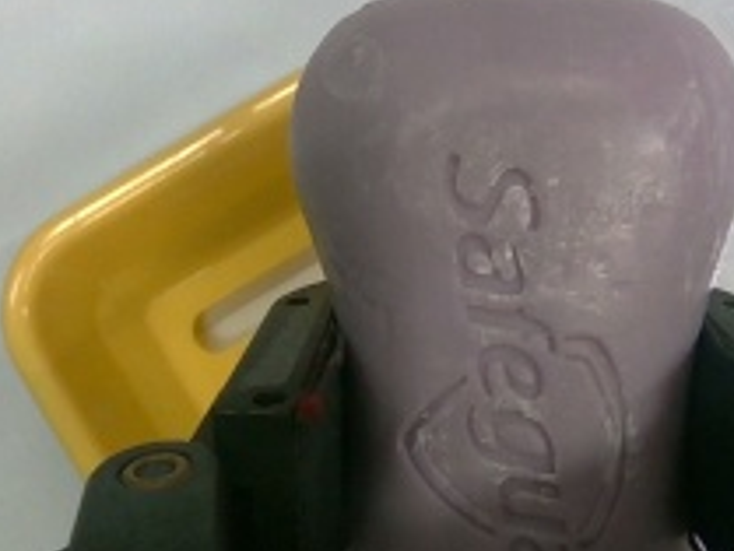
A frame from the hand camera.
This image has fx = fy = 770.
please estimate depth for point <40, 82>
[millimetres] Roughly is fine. Approx. 186 millimetres
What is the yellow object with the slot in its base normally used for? Holding and draining soap
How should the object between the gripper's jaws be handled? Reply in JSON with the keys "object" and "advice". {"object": "bar of soap", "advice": "Grip it firmly but gently around its narrower middle, and keep it dry so it does not slip."}
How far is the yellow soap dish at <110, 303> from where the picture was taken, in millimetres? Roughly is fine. Approx. 162 millimetres
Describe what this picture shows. A purple-grey bar of Safeguard soap is between the dark jaws of a gripper, with a glossy yellow dish behind it on a pale surface.
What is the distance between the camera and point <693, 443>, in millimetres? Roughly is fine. Approx. 78 millimetres
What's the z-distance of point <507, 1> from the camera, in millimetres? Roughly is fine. Approx. 74 millimetres
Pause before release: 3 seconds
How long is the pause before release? 3 seconds
